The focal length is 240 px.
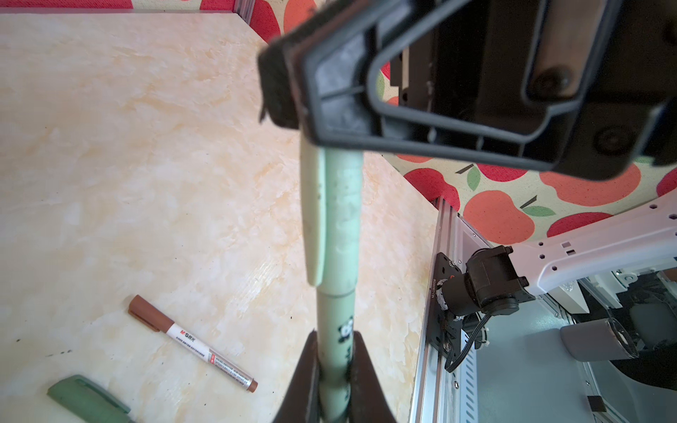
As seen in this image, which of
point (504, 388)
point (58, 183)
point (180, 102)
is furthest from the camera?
point (504, 388)

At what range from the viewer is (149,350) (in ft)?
0.71

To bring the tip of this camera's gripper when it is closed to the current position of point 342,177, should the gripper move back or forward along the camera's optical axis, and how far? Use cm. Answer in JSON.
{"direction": "back", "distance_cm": 3.9}

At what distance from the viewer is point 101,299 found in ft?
0.71

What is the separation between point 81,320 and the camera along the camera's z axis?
0.20 meters

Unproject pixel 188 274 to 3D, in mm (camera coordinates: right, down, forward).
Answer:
(-159, 70, 261)

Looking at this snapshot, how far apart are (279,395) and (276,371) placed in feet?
0.07

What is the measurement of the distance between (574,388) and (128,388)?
0.85 meters

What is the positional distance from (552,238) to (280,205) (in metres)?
0.40

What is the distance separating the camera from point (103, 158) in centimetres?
27.3

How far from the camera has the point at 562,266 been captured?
12.47 inches

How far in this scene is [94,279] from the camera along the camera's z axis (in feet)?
0.72

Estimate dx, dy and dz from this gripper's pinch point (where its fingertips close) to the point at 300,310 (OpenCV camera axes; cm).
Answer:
(-4.2, 7.5, 21.2)

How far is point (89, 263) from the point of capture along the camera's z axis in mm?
223

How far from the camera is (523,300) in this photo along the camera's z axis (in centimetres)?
36.3

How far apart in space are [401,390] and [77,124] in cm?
51.2

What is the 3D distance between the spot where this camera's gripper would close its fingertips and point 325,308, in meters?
0.04

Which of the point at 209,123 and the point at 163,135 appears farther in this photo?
the point at 209,123

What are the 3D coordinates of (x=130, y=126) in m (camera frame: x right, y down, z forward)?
(-0.265, -0.098, 0.308)

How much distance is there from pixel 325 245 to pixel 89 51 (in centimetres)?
48.2

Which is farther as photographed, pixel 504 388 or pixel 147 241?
pixel 504 388

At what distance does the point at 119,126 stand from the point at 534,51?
0.41m

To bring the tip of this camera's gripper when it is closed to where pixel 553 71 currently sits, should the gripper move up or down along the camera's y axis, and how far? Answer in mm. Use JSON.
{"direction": "up", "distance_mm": 84}

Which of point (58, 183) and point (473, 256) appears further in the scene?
point (473, 256)

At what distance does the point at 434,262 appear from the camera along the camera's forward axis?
1.685 feet

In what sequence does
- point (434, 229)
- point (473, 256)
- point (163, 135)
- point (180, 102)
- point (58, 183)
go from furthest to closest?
point (434, 229) > point (473, 256) > point (180, 102) > point (163, 135) > point (58, 183)

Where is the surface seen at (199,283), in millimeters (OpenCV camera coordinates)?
(-148, 80, 262)
